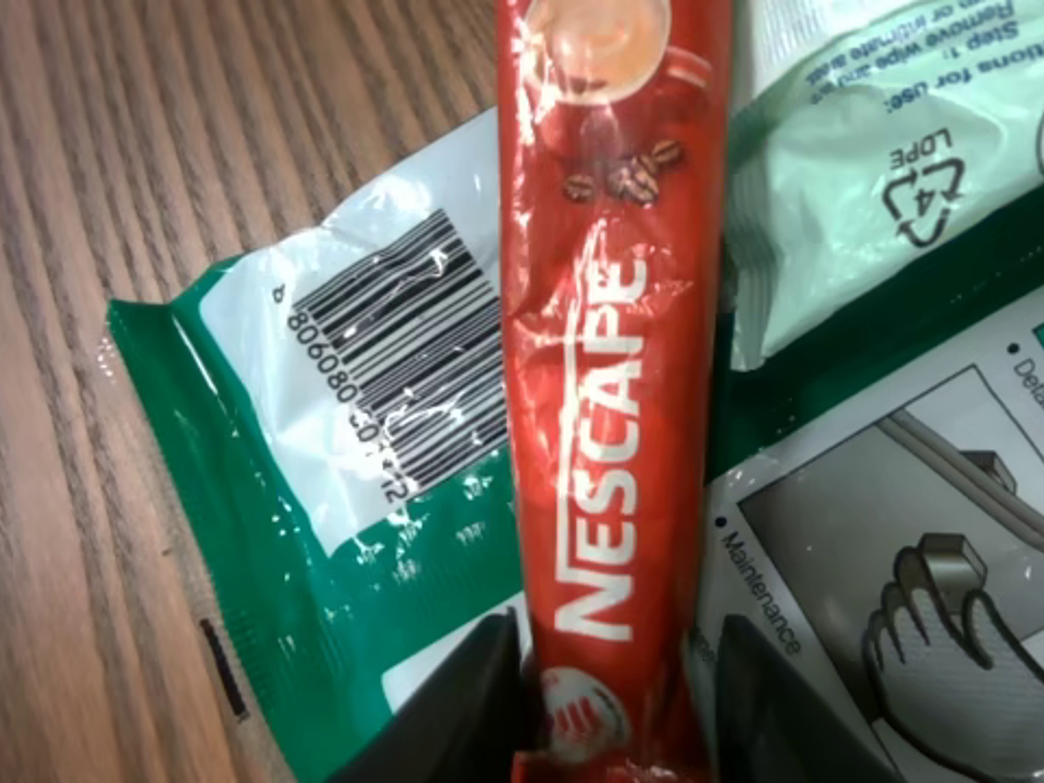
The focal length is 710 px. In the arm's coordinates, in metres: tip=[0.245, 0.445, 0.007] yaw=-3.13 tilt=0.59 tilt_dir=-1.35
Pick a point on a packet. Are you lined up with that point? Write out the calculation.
Packet: pixel (612, 66)
Where the gripper would land: (615, 649)
Gap right in the image ≈ 0.003 m
Gap up in the image ≈ 0.067 m
Image right, in the arm's axes = (cos(yaw), sin(yaw)) = (cos(-3.13), sin(-3.13)) = (-1.000, -0.012)
Image up, in the arm's axes = (-sin(yaw), cos(yaw)) = (0.012, -1.000)
Move = gap right · image right + gap up · image up = 0.003 · (-1.000, -0.012) + 0.067 · (0.012, -1.000) = (-0.002, -0.067) m
Target = tip + move = (0.245, 0.445) + (-0.002, -0.067) = (0.243, 0.378) m
Length of the move = √((-0.002)² + (-0.067)²) = 0.067 m
Lined up (within 0.02 m)? 0.067 ≥ 0.02, so no
